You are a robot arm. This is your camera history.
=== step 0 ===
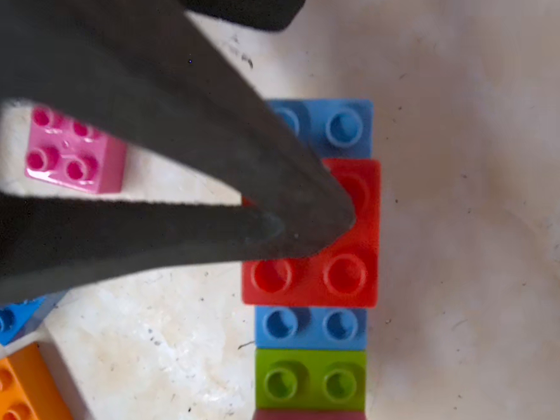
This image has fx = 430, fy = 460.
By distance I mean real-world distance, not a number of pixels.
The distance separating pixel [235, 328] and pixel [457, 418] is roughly 4in.
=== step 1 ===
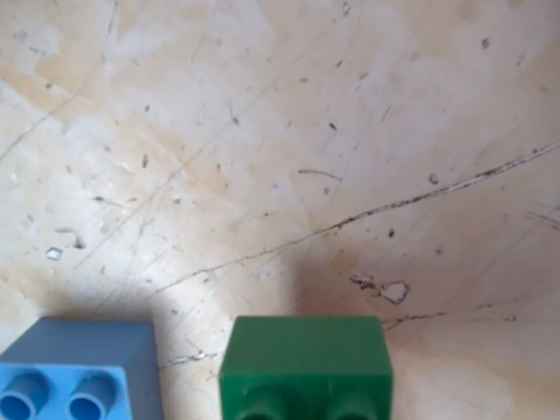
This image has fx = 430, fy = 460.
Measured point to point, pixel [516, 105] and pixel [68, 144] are 4in apart.
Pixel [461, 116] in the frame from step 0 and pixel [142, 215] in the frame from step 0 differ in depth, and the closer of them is pixel [142, 215] in the frame from step 0.
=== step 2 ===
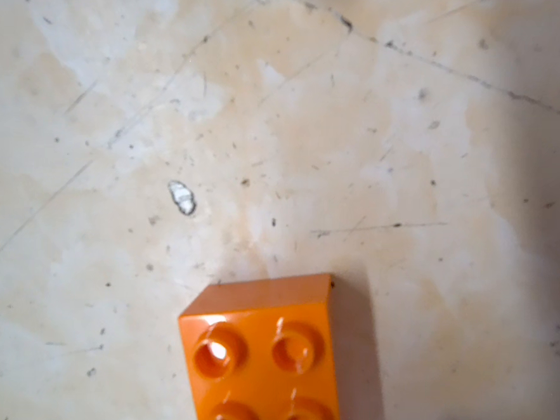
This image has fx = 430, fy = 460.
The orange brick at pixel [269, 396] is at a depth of 3in.
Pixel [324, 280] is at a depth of 4in.
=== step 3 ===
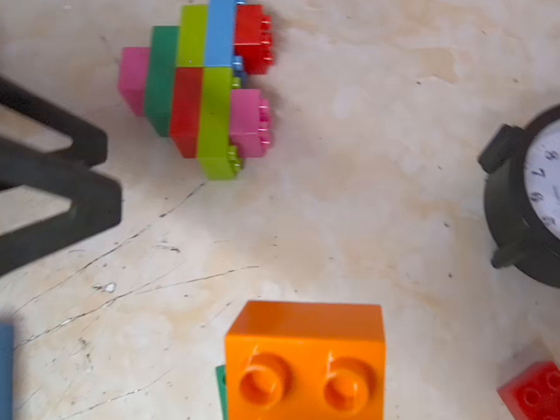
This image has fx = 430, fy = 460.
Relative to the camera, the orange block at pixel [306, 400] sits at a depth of 3in.
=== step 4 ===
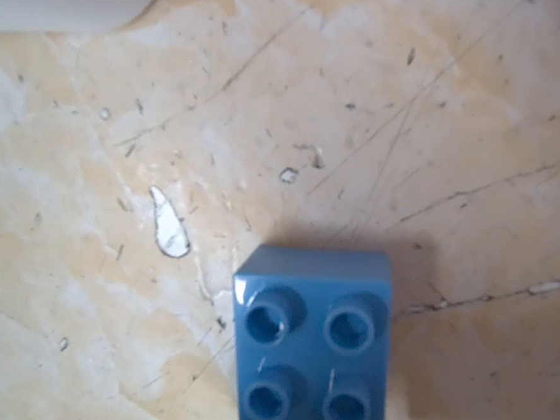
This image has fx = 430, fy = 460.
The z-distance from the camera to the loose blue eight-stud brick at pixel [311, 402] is 3in.
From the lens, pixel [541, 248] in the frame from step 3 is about 9in away.
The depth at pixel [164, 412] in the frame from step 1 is 5in.
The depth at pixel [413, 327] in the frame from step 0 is 7in.
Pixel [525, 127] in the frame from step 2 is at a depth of 4in.
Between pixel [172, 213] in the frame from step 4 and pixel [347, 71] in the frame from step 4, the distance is 2in.
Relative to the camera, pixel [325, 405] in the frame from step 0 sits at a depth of 4in.
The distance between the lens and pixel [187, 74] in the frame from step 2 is 4in.
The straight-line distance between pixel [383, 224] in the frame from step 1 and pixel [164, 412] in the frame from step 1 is 3in.
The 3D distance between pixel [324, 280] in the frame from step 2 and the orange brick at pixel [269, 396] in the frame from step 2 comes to 1in.
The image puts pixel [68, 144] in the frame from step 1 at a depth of 4in.
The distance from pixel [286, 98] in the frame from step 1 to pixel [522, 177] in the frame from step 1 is 2in.
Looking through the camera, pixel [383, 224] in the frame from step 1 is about 4in away.
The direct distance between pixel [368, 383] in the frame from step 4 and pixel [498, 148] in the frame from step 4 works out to 2in.
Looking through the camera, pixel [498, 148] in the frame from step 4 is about 4in away.
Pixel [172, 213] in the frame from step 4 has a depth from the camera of 4in.
